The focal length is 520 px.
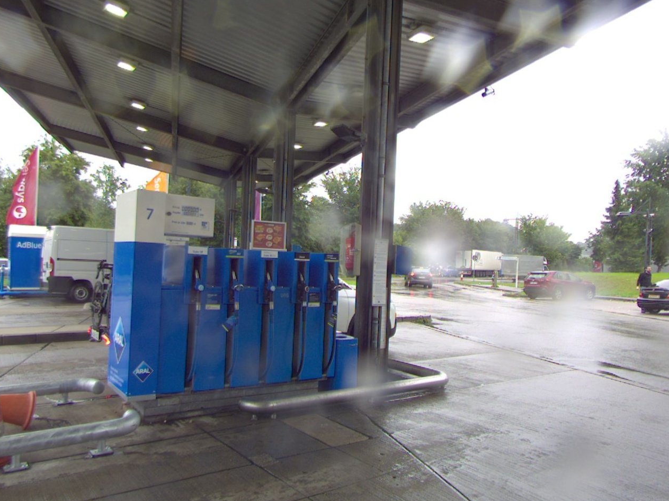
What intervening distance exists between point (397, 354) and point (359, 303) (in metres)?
2.23

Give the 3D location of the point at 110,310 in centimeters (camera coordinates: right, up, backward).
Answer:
(-204, -52, -456)

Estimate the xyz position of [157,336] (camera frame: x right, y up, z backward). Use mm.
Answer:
(-1597, -741, -4547)

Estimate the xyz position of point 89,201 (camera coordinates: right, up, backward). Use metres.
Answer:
(-20.38, 3.90, -41.80)

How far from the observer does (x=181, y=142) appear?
19.1m

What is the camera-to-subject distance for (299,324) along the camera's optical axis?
550 centimetres

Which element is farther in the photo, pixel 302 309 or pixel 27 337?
pixel 27 337

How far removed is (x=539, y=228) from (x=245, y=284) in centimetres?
8171

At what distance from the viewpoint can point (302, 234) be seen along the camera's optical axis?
5532cm

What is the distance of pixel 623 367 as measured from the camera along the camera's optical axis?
26.7ft

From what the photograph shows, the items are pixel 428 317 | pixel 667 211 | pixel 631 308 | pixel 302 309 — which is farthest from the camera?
pixel 667 211

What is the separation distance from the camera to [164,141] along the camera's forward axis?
19473mm

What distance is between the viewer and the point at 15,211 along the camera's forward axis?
2469 centimetres

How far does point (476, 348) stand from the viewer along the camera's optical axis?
9221 mm

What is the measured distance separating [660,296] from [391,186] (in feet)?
62.2

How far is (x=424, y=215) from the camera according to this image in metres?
77.3

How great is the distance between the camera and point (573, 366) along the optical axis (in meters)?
7.88

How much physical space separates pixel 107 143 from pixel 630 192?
50270 mm

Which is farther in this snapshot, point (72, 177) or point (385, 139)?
point (72, 177)

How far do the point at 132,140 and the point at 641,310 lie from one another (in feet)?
67.6

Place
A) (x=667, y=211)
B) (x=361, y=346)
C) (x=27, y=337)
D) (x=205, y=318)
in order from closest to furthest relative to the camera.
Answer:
(x=205, y=318) → (x=361, y=346) → (x=27, y=337) → (x=667, y=211)

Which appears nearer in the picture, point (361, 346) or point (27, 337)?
point (361, 346)

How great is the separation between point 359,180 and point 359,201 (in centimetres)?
27
